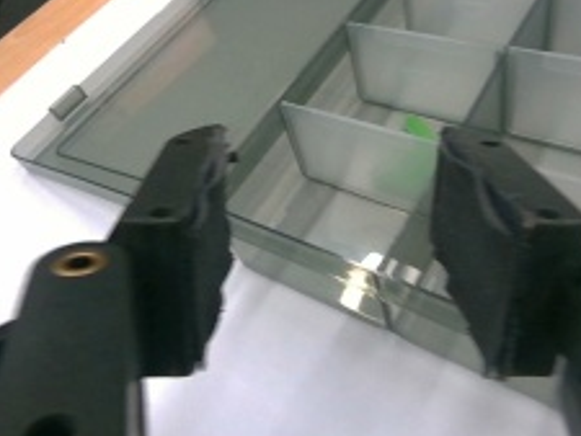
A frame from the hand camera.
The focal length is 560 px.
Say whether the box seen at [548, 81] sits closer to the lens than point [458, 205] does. nope
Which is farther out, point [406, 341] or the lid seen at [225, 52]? It's the lid seen at [225, 52].
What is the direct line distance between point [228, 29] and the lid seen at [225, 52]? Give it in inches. About 0.8 in apart.
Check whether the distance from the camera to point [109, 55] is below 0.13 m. nope
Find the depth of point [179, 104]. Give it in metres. It's 0.275 m away.
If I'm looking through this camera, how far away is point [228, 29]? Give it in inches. 12.1 in or so.
